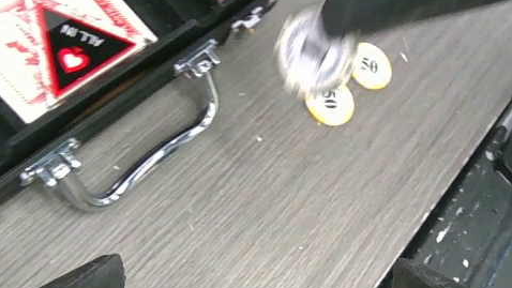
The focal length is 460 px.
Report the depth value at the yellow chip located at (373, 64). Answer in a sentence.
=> I'd estimate 14.3 inches.
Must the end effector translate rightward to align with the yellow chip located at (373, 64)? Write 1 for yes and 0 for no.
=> 1
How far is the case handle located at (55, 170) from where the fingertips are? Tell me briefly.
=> My estimate: 5.2 inches.
